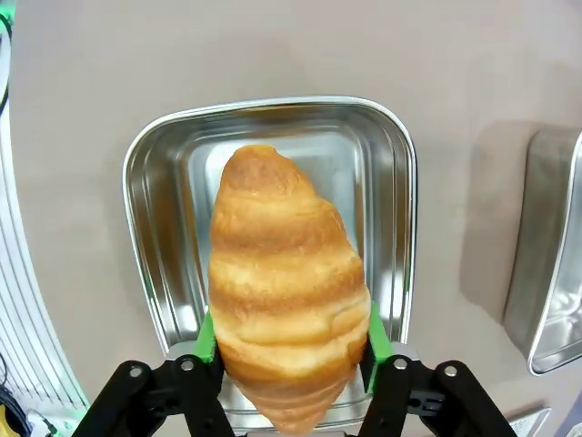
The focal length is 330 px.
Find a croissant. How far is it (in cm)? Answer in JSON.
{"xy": [283, 283], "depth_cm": 10.1}
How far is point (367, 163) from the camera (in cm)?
18.0
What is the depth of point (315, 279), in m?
0.101
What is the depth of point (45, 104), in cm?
16.9
